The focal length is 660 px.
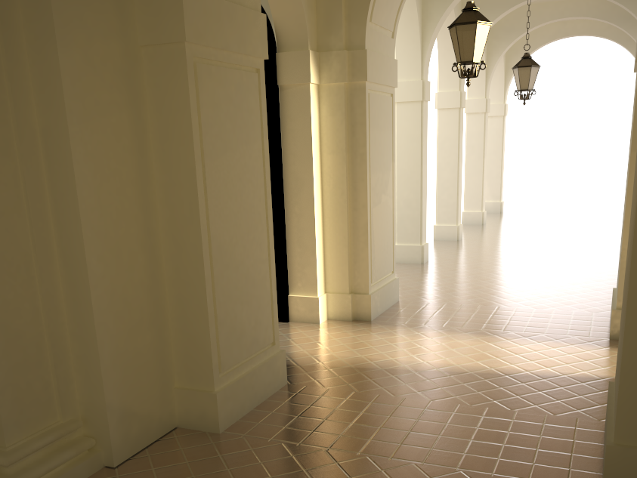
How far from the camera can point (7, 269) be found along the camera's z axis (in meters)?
5.14

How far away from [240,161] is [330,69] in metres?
3.80

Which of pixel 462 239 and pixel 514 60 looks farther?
pixel 514 60

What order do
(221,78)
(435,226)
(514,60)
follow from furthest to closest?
1. (514,60)
2. (435,226)
3. (221,78)

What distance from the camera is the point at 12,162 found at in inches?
206

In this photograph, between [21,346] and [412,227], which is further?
[412,227]

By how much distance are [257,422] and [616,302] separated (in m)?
5.37

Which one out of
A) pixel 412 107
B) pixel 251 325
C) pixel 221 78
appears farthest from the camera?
pixel 412 107

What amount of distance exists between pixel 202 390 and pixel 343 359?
102 inches

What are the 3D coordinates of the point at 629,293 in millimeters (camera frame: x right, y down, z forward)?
(2250, 389, 4727)

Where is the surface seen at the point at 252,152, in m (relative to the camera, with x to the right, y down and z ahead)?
(-0.68, -0.86, 6.98)

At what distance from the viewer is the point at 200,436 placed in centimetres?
630

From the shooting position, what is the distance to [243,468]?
18.3 feet

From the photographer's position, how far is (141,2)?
6.00 m

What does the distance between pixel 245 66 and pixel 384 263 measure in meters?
5.04

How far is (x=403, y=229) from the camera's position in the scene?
15.5 metres

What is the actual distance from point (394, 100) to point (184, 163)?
5.90m

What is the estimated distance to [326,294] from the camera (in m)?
10.6

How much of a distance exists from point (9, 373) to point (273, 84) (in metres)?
6.15

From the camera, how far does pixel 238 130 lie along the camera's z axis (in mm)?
6730

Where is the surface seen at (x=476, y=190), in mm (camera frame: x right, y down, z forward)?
(5238, -1574, 22292)

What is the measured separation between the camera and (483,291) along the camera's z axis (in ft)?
40.3

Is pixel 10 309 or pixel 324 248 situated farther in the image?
pixel 324 248
